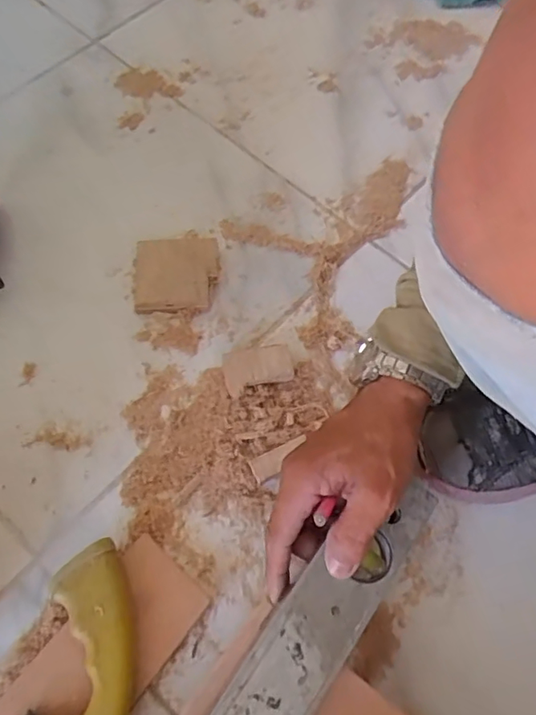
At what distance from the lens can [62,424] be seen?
454 millimetres

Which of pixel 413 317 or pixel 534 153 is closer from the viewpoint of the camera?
pixel 534 153

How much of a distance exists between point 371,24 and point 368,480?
23.78 inches

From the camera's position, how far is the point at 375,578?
347 millimetres

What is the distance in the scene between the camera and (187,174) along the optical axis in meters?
0.566

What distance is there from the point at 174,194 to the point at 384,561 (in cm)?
40.3

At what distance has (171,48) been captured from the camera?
0.624 meters

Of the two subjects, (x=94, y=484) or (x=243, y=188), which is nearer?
(x=94, y=484)

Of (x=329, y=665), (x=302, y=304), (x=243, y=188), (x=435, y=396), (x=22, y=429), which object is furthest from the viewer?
(x=243, y=188)

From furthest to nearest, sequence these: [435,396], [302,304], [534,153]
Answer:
[302,304]
[435,396]
[534,153]

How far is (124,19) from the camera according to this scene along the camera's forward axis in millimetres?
661

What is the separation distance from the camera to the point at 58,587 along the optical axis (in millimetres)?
366

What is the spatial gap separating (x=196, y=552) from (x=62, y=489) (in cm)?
11.9

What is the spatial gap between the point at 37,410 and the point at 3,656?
0.606ft

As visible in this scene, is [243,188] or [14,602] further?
[243,188]

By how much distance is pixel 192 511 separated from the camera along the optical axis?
428 millimetres

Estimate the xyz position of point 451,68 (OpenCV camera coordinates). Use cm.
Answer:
(21.8, -34.3, 63.8)

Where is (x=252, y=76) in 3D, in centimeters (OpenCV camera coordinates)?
(-1.8, -32.5, 62.3)

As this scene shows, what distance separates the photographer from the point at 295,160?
58.0cm

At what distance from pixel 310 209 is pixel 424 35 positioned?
12.15 inches

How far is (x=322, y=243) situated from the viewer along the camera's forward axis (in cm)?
53.6

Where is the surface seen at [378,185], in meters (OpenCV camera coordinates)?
(0.117, -0.181, 0.569)

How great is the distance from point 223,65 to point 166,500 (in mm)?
492
